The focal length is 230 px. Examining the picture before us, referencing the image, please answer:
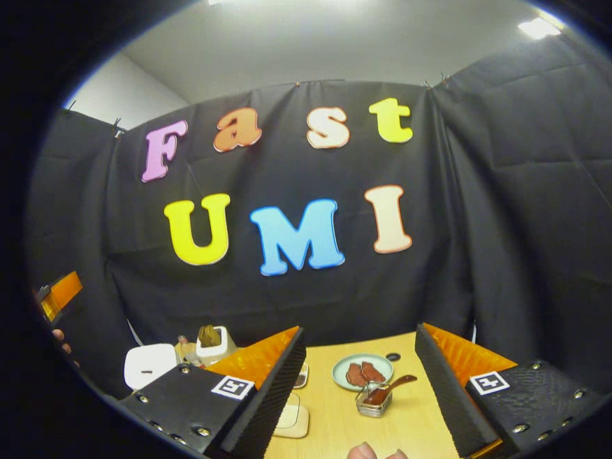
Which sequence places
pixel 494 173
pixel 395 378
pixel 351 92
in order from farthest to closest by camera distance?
pixel 351 92
pixel 494 173
pixel 395 378

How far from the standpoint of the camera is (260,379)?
0.080 metres

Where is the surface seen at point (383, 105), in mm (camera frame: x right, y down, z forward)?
(342, -709, 918)

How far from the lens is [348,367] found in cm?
60.5

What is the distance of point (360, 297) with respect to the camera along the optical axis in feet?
2.917

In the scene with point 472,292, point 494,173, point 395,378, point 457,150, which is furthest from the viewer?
point 457,150

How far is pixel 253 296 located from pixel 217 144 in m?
0.772

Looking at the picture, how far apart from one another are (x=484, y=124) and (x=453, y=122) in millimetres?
210

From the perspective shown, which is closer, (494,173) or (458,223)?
(494,173)

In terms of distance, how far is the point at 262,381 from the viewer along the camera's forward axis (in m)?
0.078

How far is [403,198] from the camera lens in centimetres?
88.4

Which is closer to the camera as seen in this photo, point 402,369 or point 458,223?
point 402,369

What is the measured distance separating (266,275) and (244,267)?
0.335 feet

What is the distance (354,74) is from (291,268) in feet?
3.981

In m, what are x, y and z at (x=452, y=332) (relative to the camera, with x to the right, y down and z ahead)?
(0.608, 0.514, 0.726)

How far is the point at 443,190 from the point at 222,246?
1001 millimetres

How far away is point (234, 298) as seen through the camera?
0.916m

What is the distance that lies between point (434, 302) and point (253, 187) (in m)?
0.953

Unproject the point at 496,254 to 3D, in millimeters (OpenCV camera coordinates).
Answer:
(679, 101, 594)

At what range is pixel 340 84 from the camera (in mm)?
932

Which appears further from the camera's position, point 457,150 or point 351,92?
point 351,92

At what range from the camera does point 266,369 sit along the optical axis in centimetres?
9.0

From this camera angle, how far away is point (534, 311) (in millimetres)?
399
